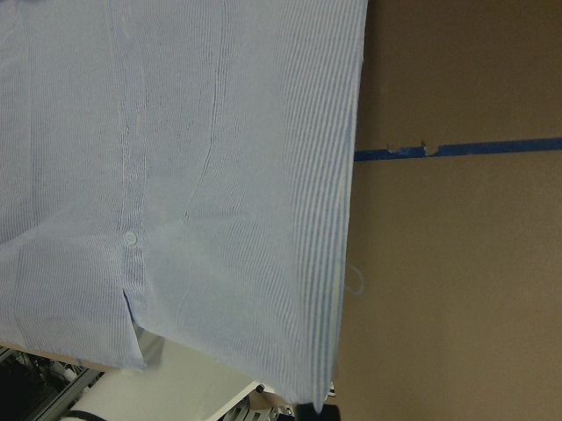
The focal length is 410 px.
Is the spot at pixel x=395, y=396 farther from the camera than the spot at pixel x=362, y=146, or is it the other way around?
The spot at pixel x=395, y=396, by depth.

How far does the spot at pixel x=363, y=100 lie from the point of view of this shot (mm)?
Maybe 354 mm.

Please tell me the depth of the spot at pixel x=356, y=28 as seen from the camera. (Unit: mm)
About 303 mm from the camera.

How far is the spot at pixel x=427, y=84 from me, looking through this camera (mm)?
Looks like 329 mm.

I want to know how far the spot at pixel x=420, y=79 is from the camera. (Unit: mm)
About 329 mm from the camera.

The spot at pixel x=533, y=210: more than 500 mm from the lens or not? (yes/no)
No

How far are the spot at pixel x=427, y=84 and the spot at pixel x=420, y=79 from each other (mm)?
Around 7 mm, point to point.

